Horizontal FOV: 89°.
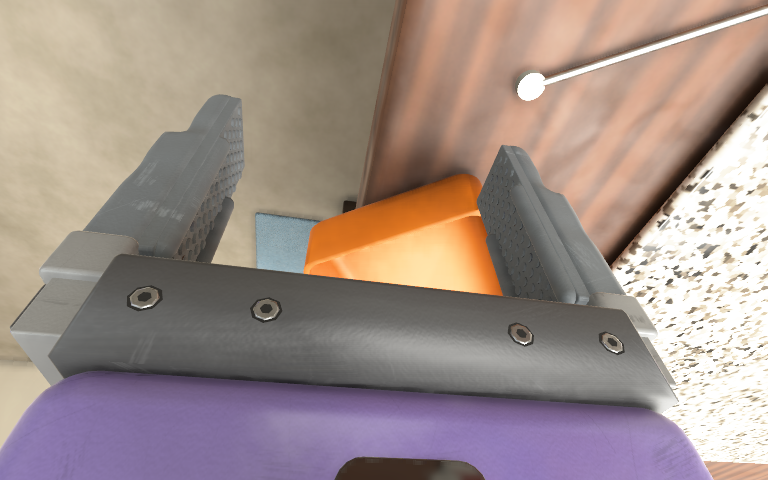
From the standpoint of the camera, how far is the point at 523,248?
0.121 metres

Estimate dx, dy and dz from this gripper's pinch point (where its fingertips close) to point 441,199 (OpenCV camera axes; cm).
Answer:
(3.3, 1.3, 4.0)

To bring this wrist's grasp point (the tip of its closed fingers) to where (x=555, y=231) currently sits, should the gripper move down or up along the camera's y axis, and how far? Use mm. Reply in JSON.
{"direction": "down", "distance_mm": 30}

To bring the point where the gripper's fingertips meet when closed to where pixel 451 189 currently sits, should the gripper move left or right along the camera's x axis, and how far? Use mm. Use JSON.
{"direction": "right", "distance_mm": 38}

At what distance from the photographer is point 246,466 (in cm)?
4.4

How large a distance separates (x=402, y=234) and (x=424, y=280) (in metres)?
0.079

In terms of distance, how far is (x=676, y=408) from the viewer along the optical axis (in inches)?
14.91

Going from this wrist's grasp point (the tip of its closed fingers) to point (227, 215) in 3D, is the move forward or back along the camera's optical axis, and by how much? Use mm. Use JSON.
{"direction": "back", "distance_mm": 26}

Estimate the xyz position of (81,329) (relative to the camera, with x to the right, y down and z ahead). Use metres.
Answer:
(-0.041, 0.012, 0.053)

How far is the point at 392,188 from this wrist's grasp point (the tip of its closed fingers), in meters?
0.060

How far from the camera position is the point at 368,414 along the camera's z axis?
5.2 cm

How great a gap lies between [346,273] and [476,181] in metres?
0.101

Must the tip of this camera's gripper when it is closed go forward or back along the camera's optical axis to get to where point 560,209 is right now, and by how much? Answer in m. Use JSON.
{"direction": "back", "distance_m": 0.030}

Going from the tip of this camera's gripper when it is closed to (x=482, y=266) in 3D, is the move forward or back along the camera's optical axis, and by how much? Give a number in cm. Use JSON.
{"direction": "forward", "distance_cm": 9.8}

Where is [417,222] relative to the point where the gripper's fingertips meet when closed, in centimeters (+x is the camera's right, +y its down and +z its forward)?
(2.1, 2.4, 3.5)

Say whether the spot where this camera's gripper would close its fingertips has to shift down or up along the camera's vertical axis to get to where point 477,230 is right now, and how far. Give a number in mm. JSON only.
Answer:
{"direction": "down", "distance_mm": 27}

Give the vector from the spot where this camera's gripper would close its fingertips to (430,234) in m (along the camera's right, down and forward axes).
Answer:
(0.032, 0.029, 0.078)

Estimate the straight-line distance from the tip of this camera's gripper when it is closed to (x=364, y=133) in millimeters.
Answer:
874

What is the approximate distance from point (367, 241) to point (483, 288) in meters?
0.110

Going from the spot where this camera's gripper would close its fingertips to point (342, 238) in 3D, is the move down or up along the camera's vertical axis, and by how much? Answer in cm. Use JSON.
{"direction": "down", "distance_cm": 3.2}
